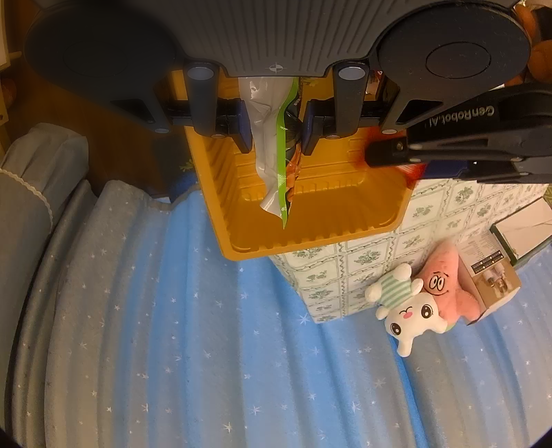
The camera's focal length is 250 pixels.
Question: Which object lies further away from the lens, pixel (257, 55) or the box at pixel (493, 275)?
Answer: The box at pixel (493, 275)

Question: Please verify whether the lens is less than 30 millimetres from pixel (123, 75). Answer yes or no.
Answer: No

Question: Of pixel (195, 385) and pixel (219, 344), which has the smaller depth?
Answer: Pixel (195, 385)

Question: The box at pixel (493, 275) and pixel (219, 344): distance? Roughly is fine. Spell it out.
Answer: Seven hundred twenty-eight millimetres

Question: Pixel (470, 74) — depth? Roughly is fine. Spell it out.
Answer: Forty-six millimetres

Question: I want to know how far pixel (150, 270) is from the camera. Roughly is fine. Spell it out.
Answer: Eight hundred seventy-two millimetres

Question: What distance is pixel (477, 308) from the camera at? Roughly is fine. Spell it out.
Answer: Four hundred sixteen millimetres

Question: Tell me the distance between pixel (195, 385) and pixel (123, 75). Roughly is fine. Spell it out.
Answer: Seven hundred eight millimetres

